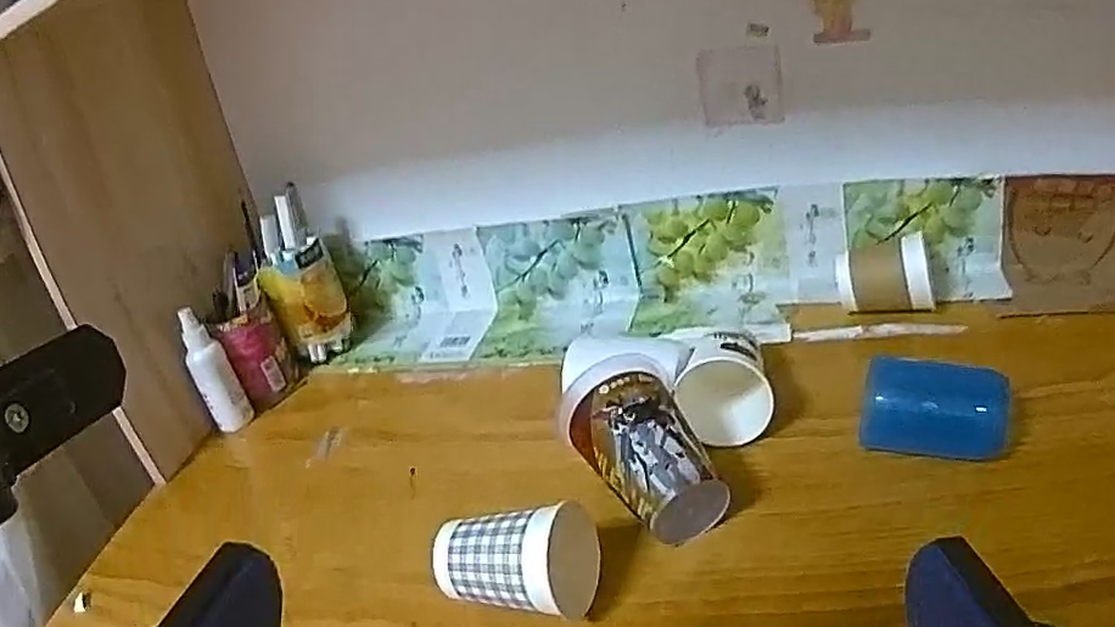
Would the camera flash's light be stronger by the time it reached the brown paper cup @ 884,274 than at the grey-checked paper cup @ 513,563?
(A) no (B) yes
A

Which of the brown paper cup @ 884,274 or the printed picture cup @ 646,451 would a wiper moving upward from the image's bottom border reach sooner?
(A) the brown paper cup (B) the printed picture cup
B

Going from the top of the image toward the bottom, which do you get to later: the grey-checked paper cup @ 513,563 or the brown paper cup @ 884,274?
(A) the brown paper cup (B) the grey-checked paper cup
B

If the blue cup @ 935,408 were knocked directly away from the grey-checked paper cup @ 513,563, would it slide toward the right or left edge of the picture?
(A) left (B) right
B

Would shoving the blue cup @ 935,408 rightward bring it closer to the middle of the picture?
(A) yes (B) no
B

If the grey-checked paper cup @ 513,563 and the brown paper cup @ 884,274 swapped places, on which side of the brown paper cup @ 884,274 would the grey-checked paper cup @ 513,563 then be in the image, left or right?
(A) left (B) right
B

